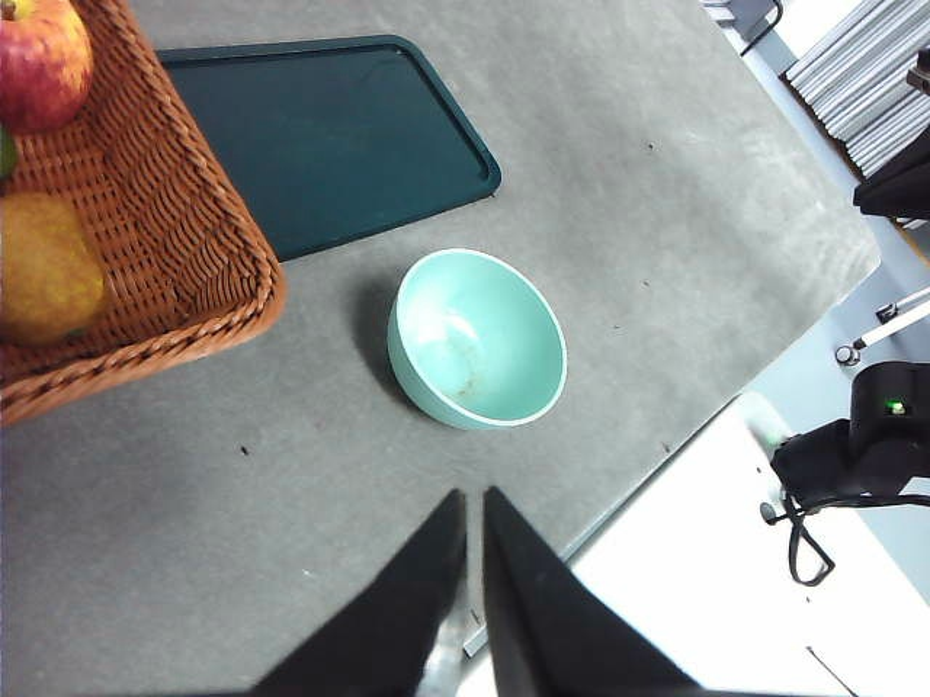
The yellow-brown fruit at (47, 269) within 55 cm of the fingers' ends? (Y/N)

Y

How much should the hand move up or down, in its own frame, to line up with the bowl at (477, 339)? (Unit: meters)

0.087 m down

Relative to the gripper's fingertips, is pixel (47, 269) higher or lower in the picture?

higher

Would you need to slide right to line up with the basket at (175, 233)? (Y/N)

N

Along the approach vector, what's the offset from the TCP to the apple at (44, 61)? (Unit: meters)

0.239 m

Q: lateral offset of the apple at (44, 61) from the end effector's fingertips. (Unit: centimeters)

20.8 cm left

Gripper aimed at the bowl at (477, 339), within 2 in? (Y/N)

N

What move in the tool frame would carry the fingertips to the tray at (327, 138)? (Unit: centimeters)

10.9 cm left, 4.6 cm up and 39.9 cm forward

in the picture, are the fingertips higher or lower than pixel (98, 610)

higher

